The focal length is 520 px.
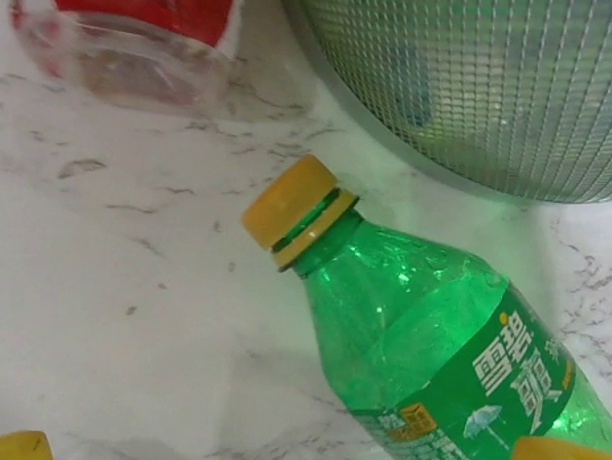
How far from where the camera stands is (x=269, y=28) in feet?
0.611

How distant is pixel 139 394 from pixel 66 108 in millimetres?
98

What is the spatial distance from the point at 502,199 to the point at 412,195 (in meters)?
0.036

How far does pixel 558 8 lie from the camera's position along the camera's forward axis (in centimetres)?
10.0

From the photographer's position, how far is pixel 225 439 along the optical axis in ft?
0.569

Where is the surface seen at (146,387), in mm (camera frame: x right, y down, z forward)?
(-53, 53, 169)

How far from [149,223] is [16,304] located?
0.050 m

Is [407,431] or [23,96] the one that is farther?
[23,96]

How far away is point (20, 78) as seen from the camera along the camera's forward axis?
0.167 meters

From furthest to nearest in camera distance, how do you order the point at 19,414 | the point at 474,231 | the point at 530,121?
1. the point at 474,231
2. the point at 19,414
3. the point at 530,121

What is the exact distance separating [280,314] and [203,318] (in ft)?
0.087

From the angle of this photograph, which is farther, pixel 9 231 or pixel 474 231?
pixel 474 231

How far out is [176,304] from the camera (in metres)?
0.173

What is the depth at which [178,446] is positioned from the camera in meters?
0.170

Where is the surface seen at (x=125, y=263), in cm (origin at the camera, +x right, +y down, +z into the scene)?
(-6.0, 1.1, 17.0)

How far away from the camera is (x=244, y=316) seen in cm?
17.8

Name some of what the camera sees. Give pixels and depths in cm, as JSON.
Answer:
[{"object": "yellow cap", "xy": [292, 202], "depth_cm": 14.6}]

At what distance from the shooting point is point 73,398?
0.164 meters
